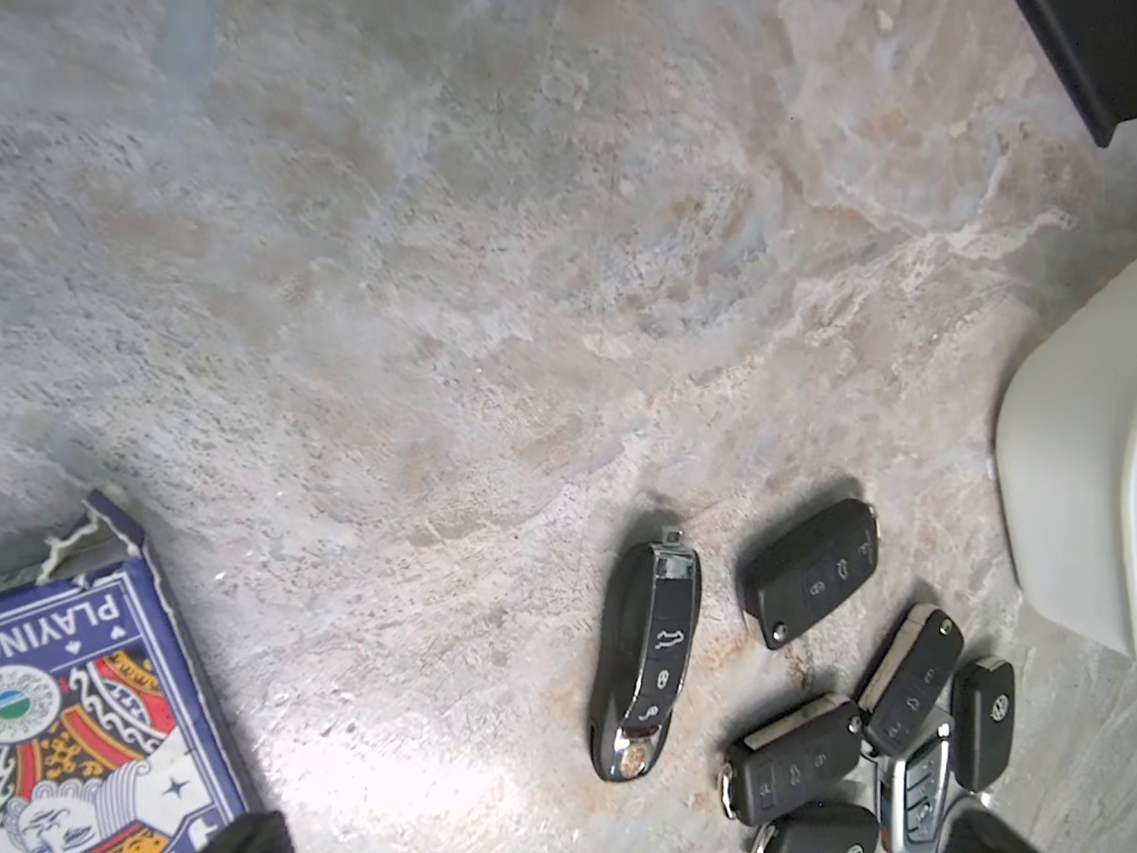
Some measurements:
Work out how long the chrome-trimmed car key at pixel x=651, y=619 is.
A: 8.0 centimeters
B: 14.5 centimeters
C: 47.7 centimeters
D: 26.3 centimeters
A
